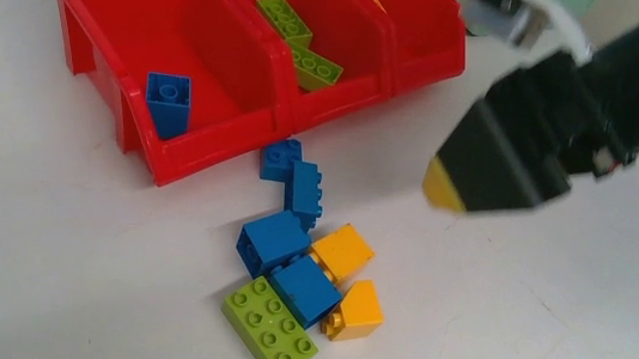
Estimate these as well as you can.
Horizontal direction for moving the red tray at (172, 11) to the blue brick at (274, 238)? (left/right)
right

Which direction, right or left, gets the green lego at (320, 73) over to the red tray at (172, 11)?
left

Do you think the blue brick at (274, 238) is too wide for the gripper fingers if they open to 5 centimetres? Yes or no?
no

